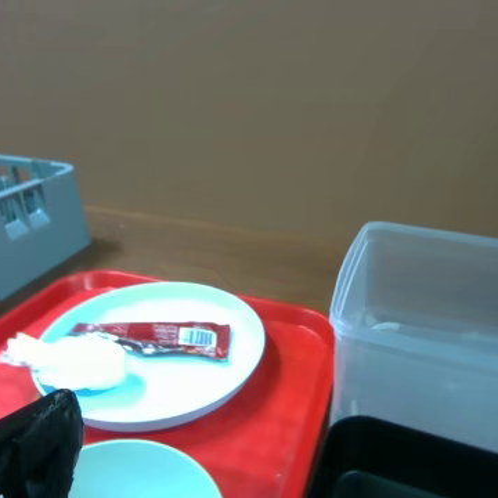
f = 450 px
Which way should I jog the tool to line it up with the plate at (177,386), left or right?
left
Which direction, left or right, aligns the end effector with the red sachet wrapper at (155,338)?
left
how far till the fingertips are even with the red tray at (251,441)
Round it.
15 centimeters
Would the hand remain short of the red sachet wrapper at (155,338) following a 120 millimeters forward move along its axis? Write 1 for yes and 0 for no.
1
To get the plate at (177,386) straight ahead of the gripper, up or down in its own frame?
down
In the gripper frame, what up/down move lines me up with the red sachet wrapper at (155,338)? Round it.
16 centimeters down
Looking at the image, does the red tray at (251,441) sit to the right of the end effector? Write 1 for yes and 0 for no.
0
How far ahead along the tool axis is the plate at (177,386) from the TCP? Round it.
20 centimeters
